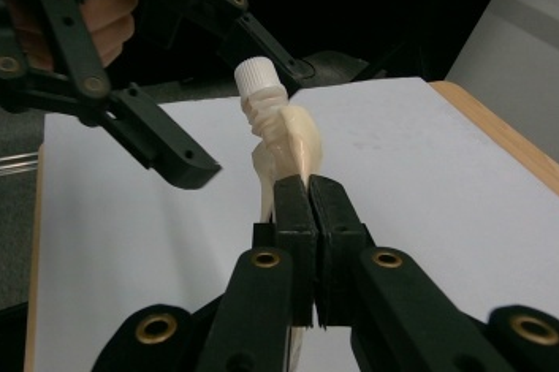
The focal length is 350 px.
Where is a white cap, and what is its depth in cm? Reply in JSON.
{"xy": [255, 75], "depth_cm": 12.4}
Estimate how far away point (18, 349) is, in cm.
30.3
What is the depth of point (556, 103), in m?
1.204
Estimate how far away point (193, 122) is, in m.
0.391
